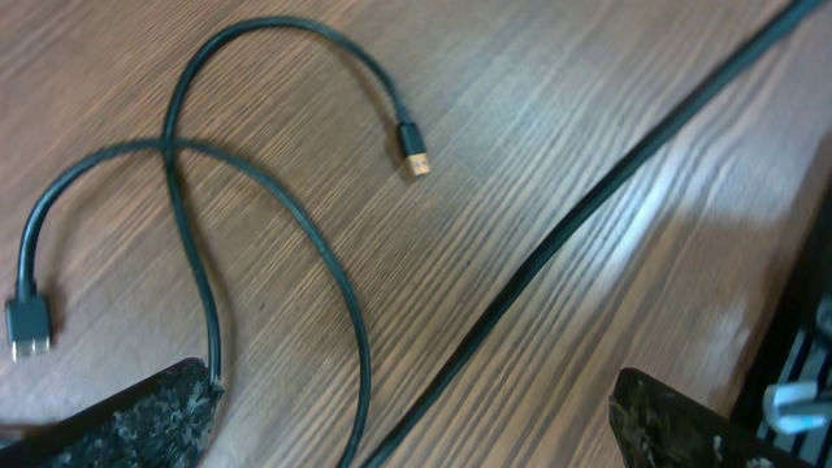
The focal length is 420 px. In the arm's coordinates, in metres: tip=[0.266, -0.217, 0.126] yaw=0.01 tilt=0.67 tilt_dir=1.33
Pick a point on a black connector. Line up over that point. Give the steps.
Black connector: at (27, 320)
Going straight down, the gripper lands at: (366, 345)
Offset right in the image ≈ -0.154 m
Offset up in the image ≈ 0.012 m
Image right, in the arm's axes = (cos(yaw), sin(yaw)) = (cos(0.01), sin(0.01)) = (1.000, 0.010)
Image up, in the arm's axes = (-sin(yaw), cos(yaw)) = (-0.010, 1.000)
Move = offset right * image right + offset up * image up = -0.154 * (1.000, 0.010) + 0.012 * (-0.010, 1.000) = (-0.154, 0.010) m
New position = tip + move = (0.266, -0.217) + (-0.154, 0.010) = (0.112, -0.207) m
Distance to move = sqrt((-0.154)^2 + 0.010^2) = 0.154 m
Lined up before moving (within 0.02 m)? 0.154 >= 0.02, so no
